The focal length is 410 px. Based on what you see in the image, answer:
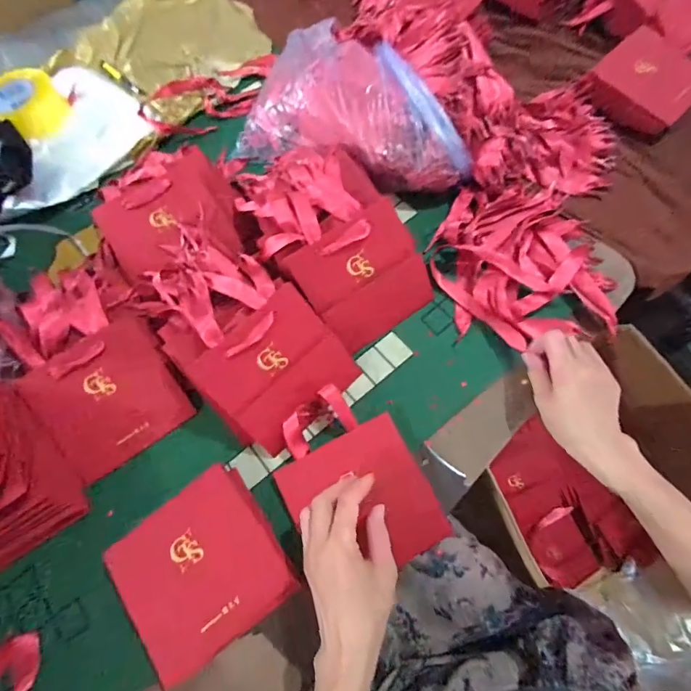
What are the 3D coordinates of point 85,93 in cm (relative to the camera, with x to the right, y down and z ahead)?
(-43.4, -42.0, 67.6)

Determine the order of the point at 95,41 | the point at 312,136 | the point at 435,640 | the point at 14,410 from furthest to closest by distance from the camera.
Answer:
1. the point at 95,41
2. the point at 312,136
3. the point at 435,640
4. the point at 14,410

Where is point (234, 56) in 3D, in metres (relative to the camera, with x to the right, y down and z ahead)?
(-0.201, -0.523, 0.733)

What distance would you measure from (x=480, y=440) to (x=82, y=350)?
1.490ft

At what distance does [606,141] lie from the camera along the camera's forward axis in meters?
0.558

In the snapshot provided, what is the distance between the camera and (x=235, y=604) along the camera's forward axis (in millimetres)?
379

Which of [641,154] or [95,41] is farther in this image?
[95,41]

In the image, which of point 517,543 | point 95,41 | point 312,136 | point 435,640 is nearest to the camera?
point 435,640

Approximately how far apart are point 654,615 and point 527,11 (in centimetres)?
110.8

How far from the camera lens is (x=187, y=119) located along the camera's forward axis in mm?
671

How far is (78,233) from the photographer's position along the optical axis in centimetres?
58.5

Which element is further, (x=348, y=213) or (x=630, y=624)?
(x=630, y=624)

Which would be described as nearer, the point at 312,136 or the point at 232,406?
the point at 232,406

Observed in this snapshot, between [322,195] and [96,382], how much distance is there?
0.331 metres

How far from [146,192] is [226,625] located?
0.494 meters

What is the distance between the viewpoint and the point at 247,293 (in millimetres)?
428

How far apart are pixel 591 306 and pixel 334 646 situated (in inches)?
17.34

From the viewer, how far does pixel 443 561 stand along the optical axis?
1.622 ft

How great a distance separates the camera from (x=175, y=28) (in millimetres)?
749

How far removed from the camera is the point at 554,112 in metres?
0.587

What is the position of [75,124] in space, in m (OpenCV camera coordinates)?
(-0.431, -0.353, 0.648)

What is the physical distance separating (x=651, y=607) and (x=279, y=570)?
0.785 m

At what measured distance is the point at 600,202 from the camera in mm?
540
